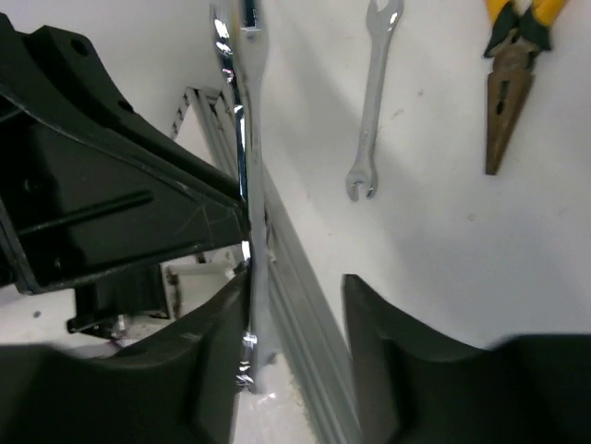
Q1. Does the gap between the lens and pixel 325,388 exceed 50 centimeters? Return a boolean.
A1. false

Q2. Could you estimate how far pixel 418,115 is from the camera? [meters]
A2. Depth: 0.248 meters.

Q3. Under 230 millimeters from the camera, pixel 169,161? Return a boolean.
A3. true

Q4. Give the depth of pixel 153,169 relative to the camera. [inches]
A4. I'd say 4.9 inches.

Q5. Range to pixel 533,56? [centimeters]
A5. I'd say 18.7 centimeters.

